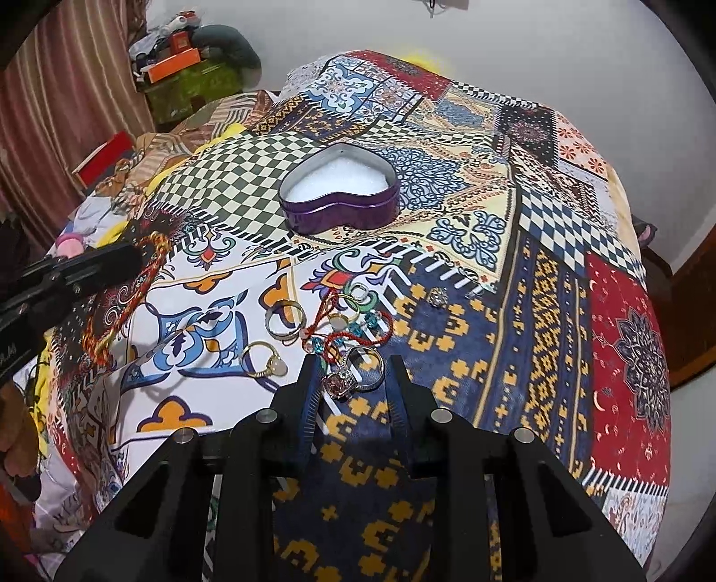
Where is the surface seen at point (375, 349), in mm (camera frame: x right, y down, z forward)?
(13, 26, 133)

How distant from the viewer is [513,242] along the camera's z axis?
6.80 inches

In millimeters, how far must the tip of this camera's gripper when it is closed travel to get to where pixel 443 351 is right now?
46

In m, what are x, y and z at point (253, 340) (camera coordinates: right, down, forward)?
(-0.049, 0.023, 0.136)

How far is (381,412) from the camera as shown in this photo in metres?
0.113

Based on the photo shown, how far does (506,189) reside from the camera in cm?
20.4

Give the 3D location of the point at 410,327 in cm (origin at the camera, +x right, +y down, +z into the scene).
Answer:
(3.2, 1.6, 14.1)

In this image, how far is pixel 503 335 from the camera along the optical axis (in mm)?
133

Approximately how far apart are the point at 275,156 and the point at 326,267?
208mm

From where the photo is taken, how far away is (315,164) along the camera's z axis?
0.800ft

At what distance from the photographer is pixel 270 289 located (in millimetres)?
158

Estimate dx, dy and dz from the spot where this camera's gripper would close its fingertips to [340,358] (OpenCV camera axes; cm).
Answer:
(-0.5, -0.6, 0.1)

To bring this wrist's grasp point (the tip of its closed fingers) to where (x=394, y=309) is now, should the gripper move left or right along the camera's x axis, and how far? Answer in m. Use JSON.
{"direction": "right", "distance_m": 0.023}

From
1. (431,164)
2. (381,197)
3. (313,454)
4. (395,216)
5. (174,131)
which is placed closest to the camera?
(313,454)

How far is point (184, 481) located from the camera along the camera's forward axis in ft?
0.154

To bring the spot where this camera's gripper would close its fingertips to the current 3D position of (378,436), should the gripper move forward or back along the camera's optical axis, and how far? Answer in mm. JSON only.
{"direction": "back", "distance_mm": 24}

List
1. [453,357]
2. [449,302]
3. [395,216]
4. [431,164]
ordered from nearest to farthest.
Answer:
[453,357] → [449,302] → [395,216] → [431,164]

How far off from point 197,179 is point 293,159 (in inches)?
4.91

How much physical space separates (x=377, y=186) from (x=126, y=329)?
0.783 ft

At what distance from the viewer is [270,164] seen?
28.5 cm

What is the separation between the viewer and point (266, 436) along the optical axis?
6.9cm

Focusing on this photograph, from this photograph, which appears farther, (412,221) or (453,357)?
(412,221)

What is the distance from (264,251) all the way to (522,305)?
198 mm

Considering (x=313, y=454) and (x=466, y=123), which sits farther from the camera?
(x=466, y=123)

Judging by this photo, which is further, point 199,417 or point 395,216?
point 395,216

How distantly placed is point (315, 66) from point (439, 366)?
2.067 ft

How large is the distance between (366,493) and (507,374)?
88mm
